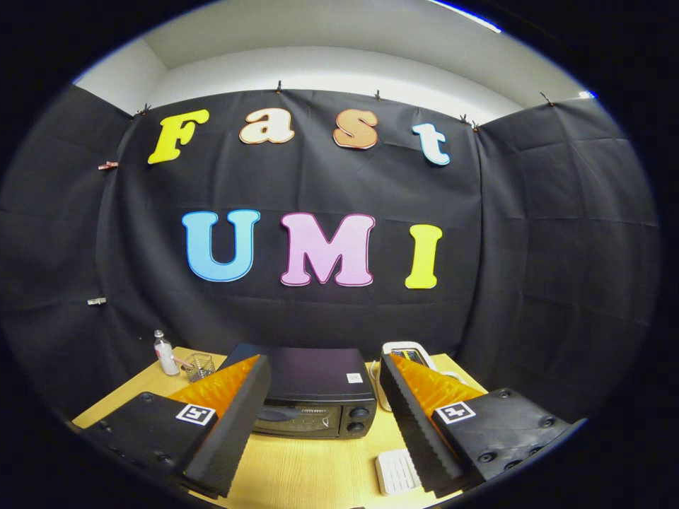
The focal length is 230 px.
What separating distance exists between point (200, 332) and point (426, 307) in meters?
1.029

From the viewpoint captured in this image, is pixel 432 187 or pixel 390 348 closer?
pixel 390 348

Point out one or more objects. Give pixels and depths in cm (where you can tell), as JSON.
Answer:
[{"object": "small clear bottle", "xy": [165, 353]}, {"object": "black toaster oven", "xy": [312, 396], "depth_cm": 36.5}, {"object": "wire mesh cup", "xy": [202, 366]}, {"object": "white ridged block", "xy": [397, 471]}, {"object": "wooden table", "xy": [296, 470]}]

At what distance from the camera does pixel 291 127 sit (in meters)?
0.856

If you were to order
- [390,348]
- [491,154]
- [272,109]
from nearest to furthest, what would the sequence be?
[390,348] → [272,109] → [491,154]

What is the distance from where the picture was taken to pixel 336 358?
522mm

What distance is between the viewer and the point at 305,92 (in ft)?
2.785

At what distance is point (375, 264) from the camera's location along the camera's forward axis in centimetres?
94.8

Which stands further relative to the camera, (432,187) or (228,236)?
(432,187)

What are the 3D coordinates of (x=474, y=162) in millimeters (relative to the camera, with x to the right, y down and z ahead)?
(759, -589, 1030)

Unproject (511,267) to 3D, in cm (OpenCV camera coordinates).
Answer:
(87.2, 6.2, 93.4)

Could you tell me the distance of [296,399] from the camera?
34.9 centimetres

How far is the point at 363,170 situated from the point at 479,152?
76.1cm

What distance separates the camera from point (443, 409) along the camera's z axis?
0.063 metres

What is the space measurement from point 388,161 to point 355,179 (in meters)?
0.195

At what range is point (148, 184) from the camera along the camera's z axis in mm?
751

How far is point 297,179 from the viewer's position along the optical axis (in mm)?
880

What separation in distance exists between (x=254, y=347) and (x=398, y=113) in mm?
1293
